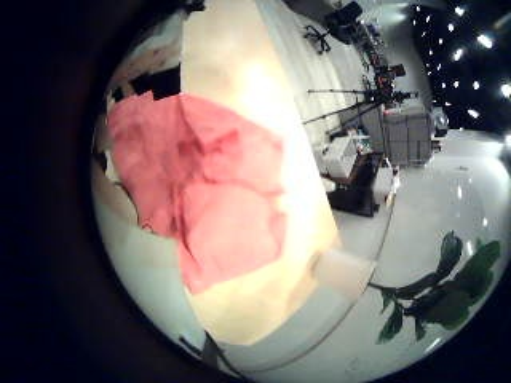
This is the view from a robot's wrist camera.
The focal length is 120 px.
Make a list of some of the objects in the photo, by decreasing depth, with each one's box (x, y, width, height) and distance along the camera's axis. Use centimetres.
1. white box: [324, 137, 34, 40]; 135.4 cm
2. white box: [374, 168, 19, 36]; 102.5 cm

